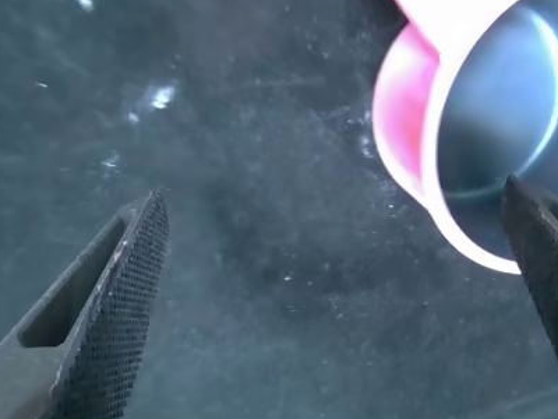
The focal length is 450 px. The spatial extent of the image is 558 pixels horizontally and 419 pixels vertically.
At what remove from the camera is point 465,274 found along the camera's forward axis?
18.8 centimetres

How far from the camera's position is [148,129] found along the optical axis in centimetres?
14.8

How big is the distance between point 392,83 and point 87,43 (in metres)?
0.095

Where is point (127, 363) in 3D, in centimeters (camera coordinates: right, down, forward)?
(-3.1, 3.2, 9.4)

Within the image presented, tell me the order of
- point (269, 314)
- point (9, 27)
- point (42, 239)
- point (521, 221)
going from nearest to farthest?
1. point (521, 221)
2. point (9, 27)
3. point (42, 239)
4. point (269, 314)

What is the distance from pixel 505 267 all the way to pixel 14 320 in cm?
16.4

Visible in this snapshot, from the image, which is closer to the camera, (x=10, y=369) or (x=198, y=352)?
(x=10, y=369)

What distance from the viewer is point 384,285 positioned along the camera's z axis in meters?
0.183

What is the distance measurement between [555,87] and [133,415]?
0.207 metres

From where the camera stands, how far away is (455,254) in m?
0.184

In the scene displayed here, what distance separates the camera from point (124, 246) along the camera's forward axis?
9.6 cm

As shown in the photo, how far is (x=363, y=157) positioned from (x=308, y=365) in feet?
0.300

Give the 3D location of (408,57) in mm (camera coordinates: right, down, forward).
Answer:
(40, -47, 138)

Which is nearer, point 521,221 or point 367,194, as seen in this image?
point 521,221

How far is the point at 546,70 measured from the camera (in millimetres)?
159

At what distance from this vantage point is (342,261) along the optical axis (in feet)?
0.577

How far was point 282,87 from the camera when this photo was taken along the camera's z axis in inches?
5.89

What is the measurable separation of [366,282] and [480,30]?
110mm

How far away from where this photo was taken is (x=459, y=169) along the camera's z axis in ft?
0.553

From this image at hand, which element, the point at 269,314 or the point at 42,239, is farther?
the point at 269,314

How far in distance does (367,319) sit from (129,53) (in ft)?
0.439

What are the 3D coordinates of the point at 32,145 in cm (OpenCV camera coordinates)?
(-7.7, -2.0, 14.5)

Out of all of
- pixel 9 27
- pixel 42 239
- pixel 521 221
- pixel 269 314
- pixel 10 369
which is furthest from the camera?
pixel 269 314
